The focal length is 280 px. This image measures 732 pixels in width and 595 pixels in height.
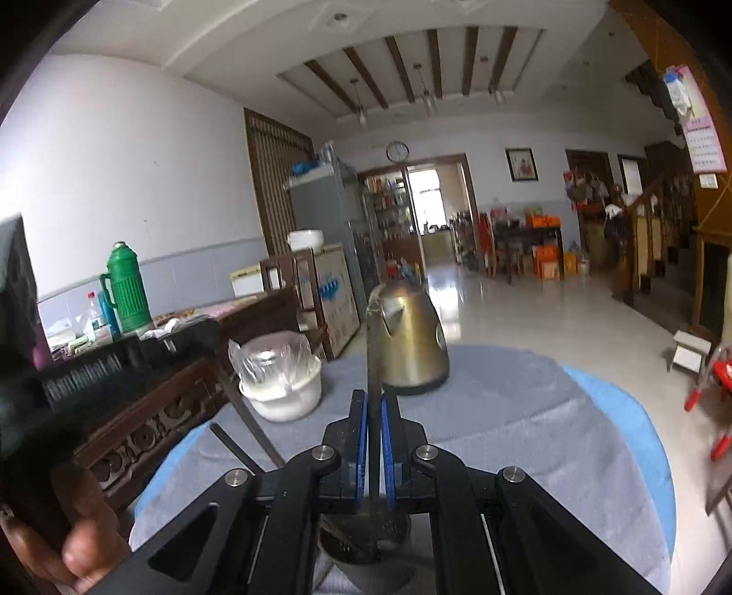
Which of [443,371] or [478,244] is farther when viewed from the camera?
[478,244]

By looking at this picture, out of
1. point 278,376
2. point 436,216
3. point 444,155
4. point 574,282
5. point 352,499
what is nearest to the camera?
point 352,499

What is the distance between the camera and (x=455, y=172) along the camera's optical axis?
3964 mm

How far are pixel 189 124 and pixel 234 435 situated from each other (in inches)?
88.60

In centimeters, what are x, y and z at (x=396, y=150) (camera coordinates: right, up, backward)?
(41.5, 277.0, -388.1)

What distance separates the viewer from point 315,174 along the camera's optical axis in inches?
103.85

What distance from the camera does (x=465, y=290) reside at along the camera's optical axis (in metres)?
3.459

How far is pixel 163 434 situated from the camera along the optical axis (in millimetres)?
433

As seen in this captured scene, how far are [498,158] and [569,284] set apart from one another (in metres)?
2.242

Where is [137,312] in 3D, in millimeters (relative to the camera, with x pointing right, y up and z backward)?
(-737, 35, -661)

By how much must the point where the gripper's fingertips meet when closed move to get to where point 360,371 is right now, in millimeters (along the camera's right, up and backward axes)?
(-25, -80, -549)

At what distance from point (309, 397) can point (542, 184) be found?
15.485 ft

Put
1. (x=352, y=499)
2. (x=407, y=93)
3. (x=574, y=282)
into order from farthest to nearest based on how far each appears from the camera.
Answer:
1. (x=574, y=282)
2. (x=407, y=93)
3. (x=352, y=499)

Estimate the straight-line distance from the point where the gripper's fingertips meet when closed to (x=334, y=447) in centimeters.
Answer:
4.3

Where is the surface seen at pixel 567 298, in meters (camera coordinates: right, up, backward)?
(2.121, 0.273, -2.484)

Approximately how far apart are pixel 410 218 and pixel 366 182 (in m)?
0.964

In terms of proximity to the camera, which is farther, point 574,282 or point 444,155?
point 444,155

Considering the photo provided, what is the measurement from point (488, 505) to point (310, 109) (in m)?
3.811

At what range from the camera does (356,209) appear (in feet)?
10.096

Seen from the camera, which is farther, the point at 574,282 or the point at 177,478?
the point at 574,282

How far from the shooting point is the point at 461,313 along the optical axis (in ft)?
8.821

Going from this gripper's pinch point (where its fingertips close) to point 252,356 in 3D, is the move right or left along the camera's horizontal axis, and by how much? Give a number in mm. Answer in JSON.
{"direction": "left", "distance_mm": 219}

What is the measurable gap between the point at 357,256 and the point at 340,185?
2.542 feet

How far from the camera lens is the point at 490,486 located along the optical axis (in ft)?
0.214

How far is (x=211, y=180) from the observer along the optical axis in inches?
67.69

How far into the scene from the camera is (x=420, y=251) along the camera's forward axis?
4421mm

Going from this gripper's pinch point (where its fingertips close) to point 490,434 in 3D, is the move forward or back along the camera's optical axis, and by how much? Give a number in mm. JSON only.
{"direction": "forward", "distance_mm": 253}
